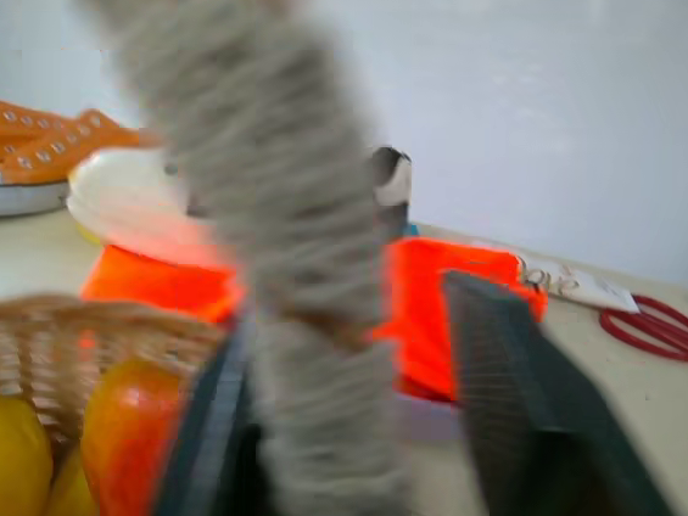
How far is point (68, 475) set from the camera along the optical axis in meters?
0.190

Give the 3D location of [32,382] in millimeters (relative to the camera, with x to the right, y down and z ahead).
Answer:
(-140, 56, 208)

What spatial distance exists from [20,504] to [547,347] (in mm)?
196

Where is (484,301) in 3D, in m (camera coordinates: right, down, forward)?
(0.023, 0.007, 0.079)

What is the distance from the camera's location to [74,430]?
0.212 metres

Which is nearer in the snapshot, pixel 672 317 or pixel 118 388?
pixel 118 388

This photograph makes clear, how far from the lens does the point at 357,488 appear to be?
0.186 ft

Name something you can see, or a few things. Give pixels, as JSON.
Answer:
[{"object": "basket handle", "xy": [274, 276]}]

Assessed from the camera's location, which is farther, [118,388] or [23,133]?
[23,133]

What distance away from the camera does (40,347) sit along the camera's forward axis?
206 millimetres

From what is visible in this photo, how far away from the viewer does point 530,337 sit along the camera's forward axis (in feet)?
0.233

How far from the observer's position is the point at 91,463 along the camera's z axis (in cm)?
17.5

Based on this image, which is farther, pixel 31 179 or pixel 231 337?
pixel 31 179

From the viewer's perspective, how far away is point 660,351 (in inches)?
16.01

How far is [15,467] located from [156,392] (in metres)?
0.060

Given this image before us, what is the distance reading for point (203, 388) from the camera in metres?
0.066

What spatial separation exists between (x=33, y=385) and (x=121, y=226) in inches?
6.74

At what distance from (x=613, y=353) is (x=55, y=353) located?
1.313 ft
